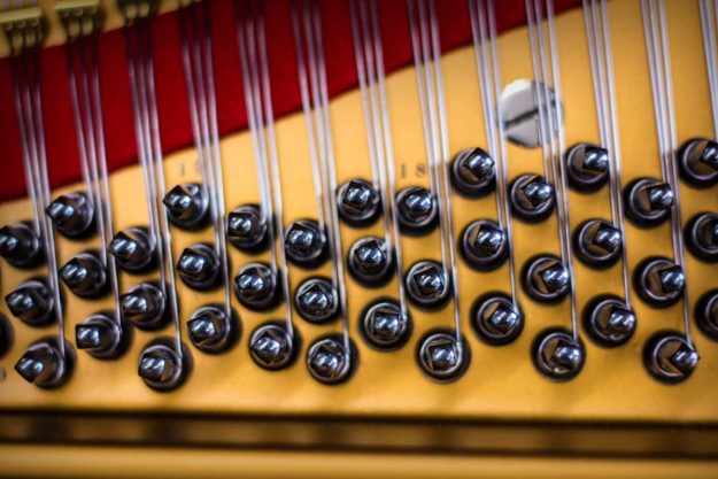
Query: How far away does the black tuning pin at 46,364 sit from the point where this was shot in inches? Just the number.
Result: 9.2
Query: From where this photo was taken, how far away is the spot at 363,152 in inches? Just the number.
Result: 9.3
Query: distance from camera to the spot at 82,25 in inches? Just the number.
Result: 9.5
Query: How much is the distance from the black tuning pin at 46,364 to the spot at 209,75 in inches? Just the number.
Result: 2.9
Query: How far do you reckon the spot at 363,152 is from the spot at 159,332 in inches? Just the number.
Result: 2.4
Query: From this vantage point, how far off is the spot at 209,75 in inches? Just the number.
Result: 9.4
Query: Estimate the camera's range to the spot at 159,332. Give it in inches. Just the number.
Result: 9.4
